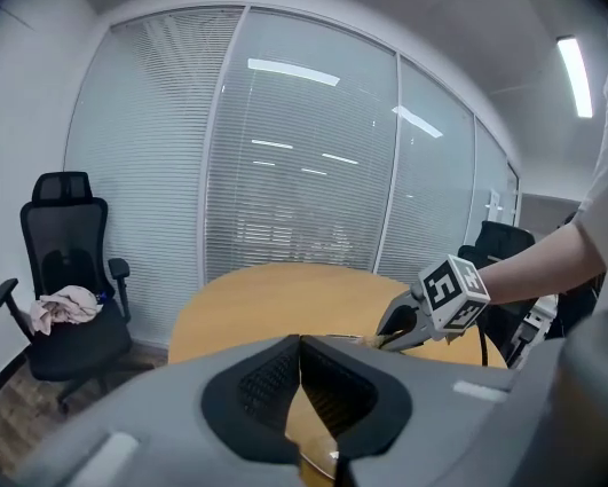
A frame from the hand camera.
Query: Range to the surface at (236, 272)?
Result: It's about 27.9 inches away.
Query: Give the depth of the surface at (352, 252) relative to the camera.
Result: Looks like 43.7 inches.
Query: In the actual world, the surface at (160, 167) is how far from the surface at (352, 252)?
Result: 49.3 inches
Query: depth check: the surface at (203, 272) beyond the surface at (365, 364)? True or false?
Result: true
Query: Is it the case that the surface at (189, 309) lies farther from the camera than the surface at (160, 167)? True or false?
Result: false
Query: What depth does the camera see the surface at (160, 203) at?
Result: The camera is 31.0 inches from the surface at (160, 203).
